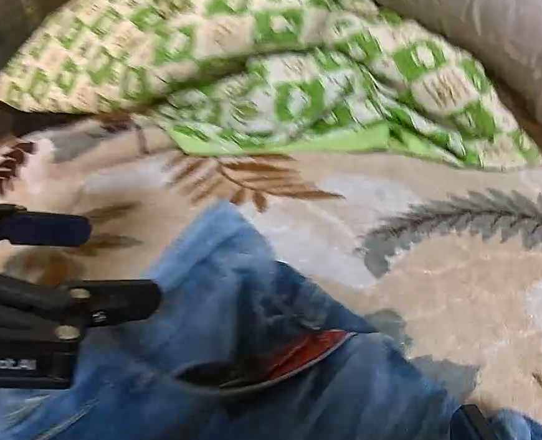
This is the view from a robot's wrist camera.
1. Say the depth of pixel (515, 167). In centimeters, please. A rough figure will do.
28cm from the camera.
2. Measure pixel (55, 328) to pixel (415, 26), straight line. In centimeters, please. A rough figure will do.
36cm
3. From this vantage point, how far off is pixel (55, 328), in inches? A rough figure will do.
Around 4in.
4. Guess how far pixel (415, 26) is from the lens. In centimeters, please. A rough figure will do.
It's roughly 32cm from the lens.
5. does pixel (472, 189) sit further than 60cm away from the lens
no
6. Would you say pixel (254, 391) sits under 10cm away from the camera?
no
